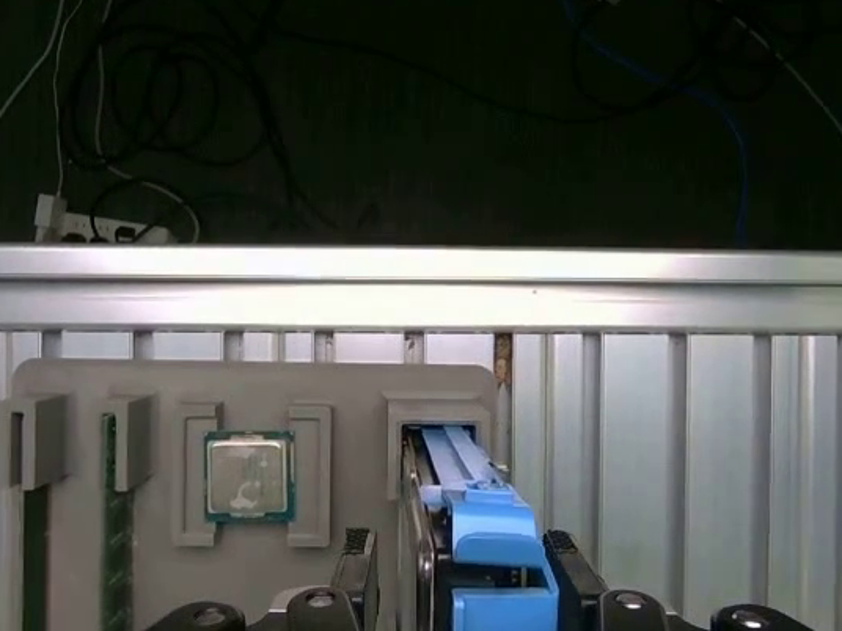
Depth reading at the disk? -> around 12.2cm
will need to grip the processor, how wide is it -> around 3.6cm
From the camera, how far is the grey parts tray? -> around 26.0cm
